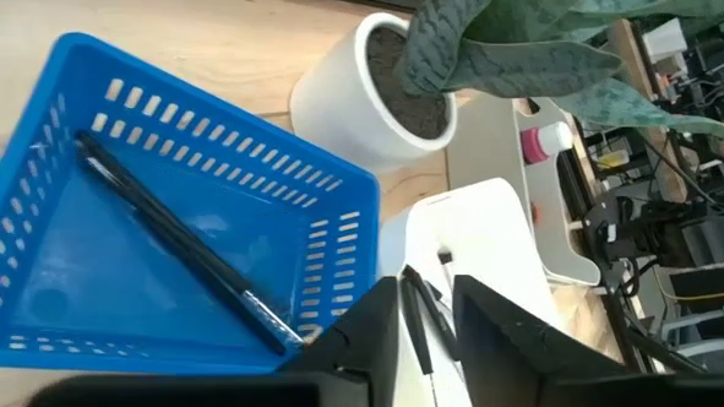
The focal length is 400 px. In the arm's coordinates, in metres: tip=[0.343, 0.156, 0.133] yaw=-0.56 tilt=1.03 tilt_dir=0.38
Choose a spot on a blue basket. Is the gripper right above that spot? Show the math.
Blue basket: at (290, 180)
Spot straight below the gripper: (223, 342)
Error right in the image ≈ 0.012 m
Error up in the image ≈ 0.087 m
Image right, in the arm's axes = (cos(yaw), sin(yaw)) = (cos(-0.56), sin(-0.56)) = (0.847, -0.531)
Image up, in the arm's axes = (-sin(yaw), cos(yaw)) = (0.531, 0.847)
Move = error right × image right + error up × image up = 0.012 × (0.847, -0.531) + 0.087 × (0.531, 0.847) = (0.056, 0.067) m
Goal = tip + move = (0.343, 0.156) + (0.056, 0.067) = (0.399, 0.223) m
Distance to move = √(0.056² + 0.067²) = 0.087 m
Lined up (within 0.02 m)? 0.087 ≥ 0.02, so no
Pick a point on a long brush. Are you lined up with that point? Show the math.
Long brush: at (184, 243)
Spot straight below the gripper: (223, 342)
Error right in the image ≈ -0.032 m
Error up in the image ≈ 0.043 m
Image right, in the arm's axes = (cos(yaw), sin(yaw)) = (cos(-0.56), sin(-0.56)) = (0.847, -0.531)
Image up, in the arm's axes = (-sin(yaw), cos(yaw)) = (0.531, 0.847)
Move = error right × image right + error up × image up = -0.032 × (0.847, -0.531) + 0.043 × (0.531, 0.847) = (-0.004, 0.053) m
Goal = tip + move = (0.343, 0.156) + (-0.004, 0.053) = (0.339, 0.209) m
Distance to move = √((-0.004)² + 0.053²) = 0.053 m
Lined up (within 0.02 m)? 0.053 ≥ 0.02, so no
